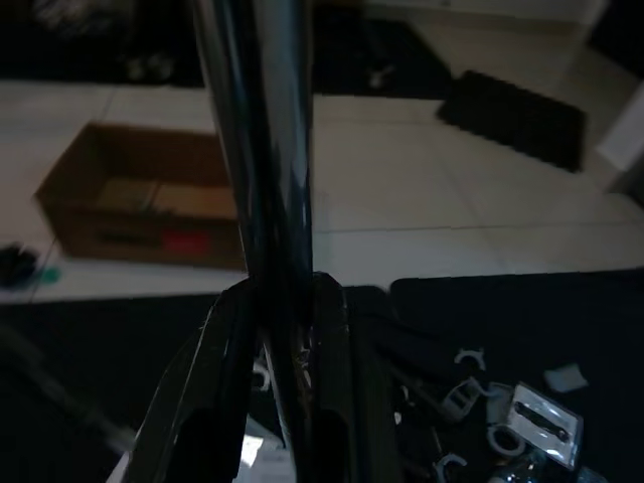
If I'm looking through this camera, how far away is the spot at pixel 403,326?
Around 0.801 m.
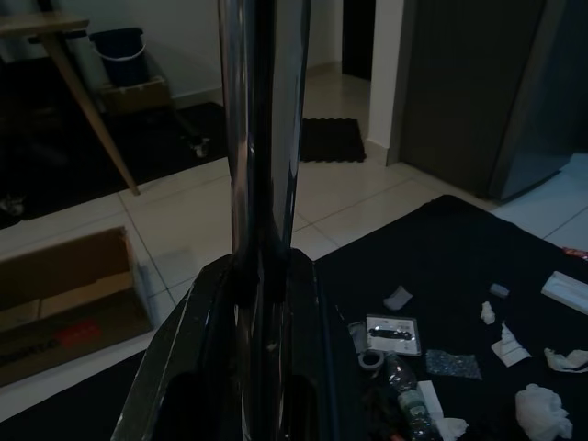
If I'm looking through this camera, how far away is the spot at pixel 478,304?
Around 0.969 m.
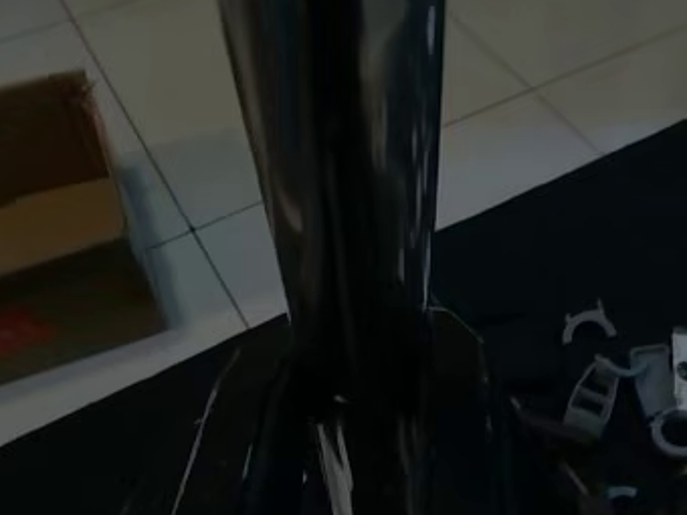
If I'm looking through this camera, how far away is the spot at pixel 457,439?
Around 0.073 m.
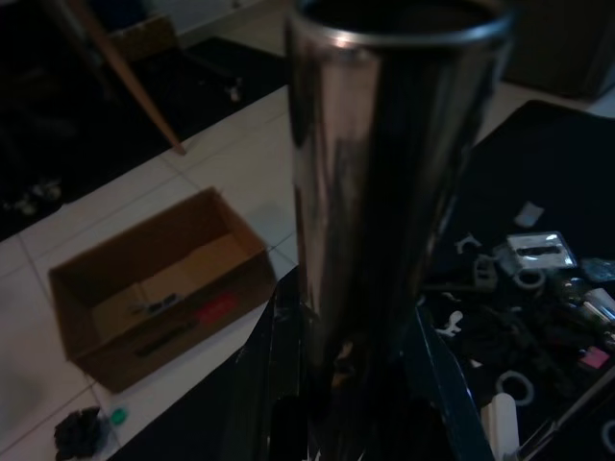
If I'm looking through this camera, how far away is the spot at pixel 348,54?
Around 0.045 m.
